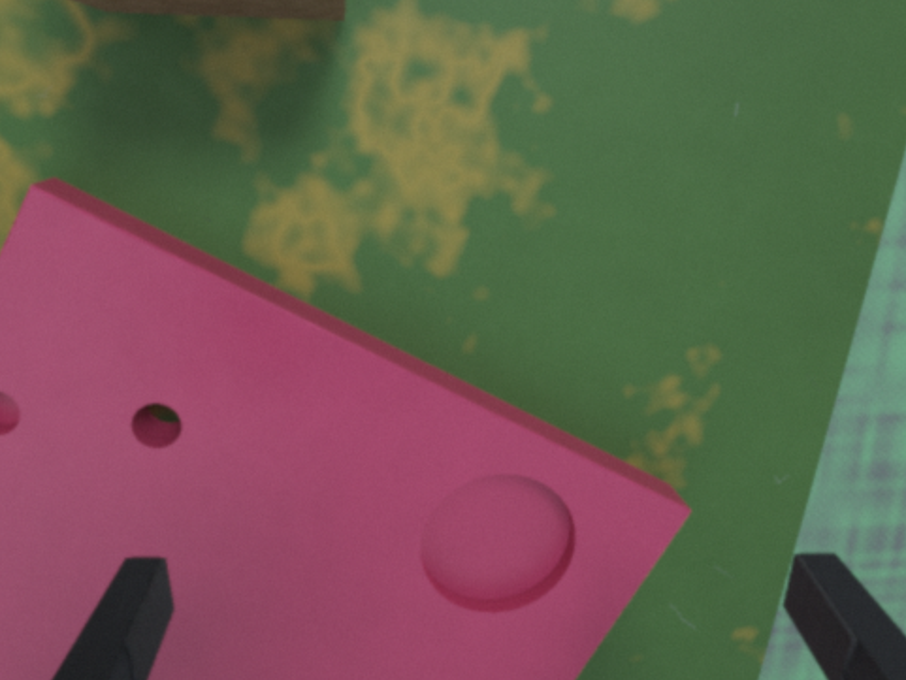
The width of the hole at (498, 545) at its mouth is 1.5 in.
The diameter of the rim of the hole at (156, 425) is 0.4 in.
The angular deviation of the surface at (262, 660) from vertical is 90 degrees.
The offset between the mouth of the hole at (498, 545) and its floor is 0.2 in.
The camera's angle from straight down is 21 degrees.
